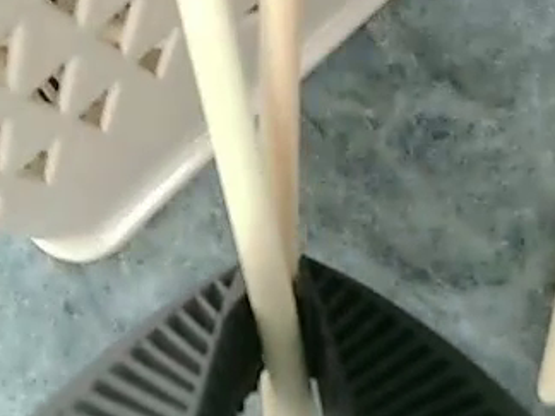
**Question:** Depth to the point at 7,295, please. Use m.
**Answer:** ~0.198 meters

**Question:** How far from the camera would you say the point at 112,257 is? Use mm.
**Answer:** ~197 millimeters

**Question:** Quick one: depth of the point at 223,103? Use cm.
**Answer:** ~10.9 centimeters

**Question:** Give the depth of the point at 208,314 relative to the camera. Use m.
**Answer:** ~0.110 meters

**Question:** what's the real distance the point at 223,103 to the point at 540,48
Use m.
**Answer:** ~0.099 meters

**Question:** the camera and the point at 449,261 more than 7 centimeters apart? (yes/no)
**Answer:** yes

